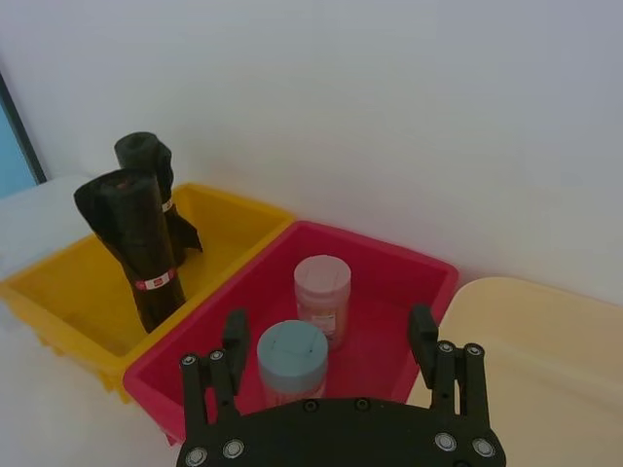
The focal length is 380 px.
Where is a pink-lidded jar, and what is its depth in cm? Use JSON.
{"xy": [323, 274], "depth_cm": 33.1}
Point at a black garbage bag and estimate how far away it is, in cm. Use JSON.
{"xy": [139, 150], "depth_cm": 37.1}
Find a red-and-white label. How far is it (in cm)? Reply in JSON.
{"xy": [163, 279], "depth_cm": 33.9}
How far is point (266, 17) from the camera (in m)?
0.347
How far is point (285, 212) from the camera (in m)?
0.445
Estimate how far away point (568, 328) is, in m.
0.318
